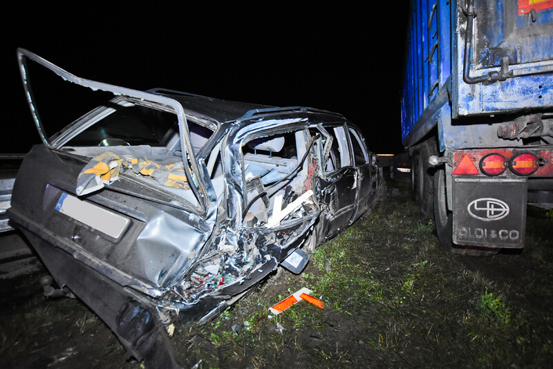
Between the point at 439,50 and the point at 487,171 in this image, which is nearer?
the point at 487,171

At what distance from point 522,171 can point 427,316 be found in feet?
4.72

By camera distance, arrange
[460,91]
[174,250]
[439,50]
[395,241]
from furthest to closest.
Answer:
[395,241], [439,50], [460,91], [174,250]

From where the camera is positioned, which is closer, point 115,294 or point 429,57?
point 115,294

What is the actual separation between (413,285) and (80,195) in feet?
10.1

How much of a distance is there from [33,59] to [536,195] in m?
4.55

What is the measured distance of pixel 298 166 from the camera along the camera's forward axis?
254 centimetres

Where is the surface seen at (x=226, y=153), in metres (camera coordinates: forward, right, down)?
(1.83, -0.33, -0.21)

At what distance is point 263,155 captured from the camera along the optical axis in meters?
3.88

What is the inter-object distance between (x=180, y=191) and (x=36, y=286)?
1.87 m

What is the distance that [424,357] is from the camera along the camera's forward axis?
1.99 m

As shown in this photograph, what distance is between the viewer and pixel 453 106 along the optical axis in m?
2.23

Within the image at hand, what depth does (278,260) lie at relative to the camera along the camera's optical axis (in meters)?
2.22

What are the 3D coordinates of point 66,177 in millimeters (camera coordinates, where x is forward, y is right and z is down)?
(2217, -1673, -58)

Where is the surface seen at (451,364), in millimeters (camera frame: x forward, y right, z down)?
(1928, 1210, 1249)

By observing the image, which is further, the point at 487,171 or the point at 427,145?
the point at 427,145

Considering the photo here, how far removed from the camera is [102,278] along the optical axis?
183cm

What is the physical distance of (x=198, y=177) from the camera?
5.49 feet

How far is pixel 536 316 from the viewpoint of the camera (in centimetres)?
231

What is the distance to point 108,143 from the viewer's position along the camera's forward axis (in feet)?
10.4

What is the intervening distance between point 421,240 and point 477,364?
2136mm

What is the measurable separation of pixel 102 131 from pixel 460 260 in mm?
4383

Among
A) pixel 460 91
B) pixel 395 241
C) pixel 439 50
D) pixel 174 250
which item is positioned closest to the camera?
pixel 174 250
